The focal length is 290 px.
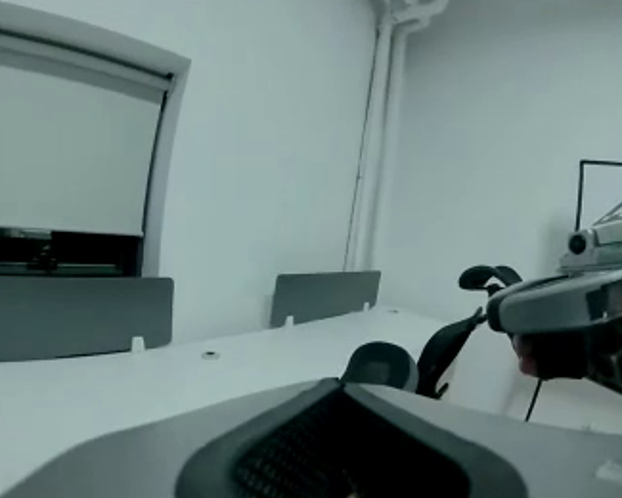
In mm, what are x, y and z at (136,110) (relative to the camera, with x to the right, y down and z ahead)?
(-705, -547, 1008)

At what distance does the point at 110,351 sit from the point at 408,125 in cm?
206.7

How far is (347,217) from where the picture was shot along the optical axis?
1723mm

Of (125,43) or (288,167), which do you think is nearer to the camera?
(125,43)

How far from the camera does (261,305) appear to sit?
135.4 cm

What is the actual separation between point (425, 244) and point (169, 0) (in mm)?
1827

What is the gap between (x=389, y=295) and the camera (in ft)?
6.290

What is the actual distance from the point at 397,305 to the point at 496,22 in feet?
6.905

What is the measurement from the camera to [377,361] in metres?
0.424

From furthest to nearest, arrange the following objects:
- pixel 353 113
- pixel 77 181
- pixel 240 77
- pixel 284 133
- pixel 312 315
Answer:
pixel 353 113, pixel 312 315, pixel 284 133, pixel 240 77, pixel 77 181

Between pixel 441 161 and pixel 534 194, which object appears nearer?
pixel 534 194

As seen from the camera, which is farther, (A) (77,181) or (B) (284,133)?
(B) (284,133)

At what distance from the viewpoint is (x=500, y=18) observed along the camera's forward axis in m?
1.392

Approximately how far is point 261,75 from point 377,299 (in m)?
1.542

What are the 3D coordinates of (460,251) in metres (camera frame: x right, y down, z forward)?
(0.913, 0.021, 1.631)

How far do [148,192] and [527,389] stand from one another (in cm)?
221.0

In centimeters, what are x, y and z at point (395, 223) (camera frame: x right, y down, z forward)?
(57.1, -17.6, 189.9)

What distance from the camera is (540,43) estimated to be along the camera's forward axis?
4.071 feet

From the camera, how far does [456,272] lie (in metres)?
1.647

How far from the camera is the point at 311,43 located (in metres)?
1.326

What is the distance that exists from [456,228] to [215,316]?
144.1cm

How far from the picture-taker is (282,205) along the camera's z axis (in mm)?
1364

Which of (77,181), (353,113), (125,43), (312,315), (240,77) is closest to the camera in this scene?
(125,43)
